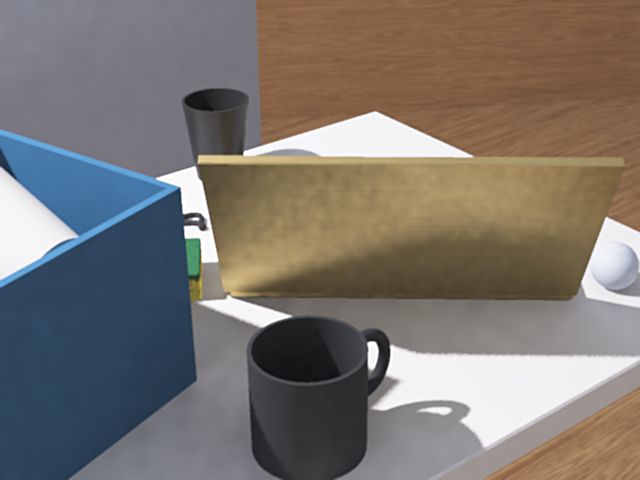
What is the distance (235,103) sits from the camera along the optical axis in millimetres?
1142

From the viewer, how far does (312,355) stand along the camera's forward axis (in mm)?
766

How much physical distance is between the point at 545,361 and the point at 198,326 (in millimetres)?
291

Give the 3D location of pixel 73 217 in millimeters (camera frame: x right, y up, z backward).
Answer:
(-193, 18, -818)

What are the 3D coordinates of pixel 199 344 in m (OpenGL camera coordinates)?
(-0.100, -0.087, -0.868)

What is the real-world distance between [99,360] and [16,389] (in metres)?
0.073

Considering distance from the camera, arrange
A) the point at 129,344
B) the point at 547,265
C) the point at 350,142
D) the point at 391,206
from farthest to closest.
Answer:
the point at 350,142 → the point at 547,265 → the point at 391,206 → the point at 129,344

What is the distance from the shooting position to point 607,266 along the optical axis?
0.915 meters

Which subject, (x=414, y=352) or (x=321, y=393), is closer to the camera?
(x=321, y=393)

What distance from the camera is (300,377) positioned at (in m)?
0.775

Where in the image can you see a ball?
(614, 265)

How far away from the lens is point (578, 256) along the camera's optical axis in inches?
33.92

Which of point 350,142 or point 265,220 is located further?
point 350,142

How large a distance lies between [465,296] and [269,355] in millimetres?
240

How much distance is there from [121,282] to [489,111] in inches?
122.89

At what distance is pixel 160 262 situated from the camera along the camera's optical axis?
0.746m

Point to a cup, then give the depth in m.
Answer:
[216, 124], 1.091 m

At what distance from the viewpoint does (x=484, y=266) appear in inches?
34.60

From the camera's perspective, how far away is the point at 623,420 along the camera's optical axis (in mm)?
2194
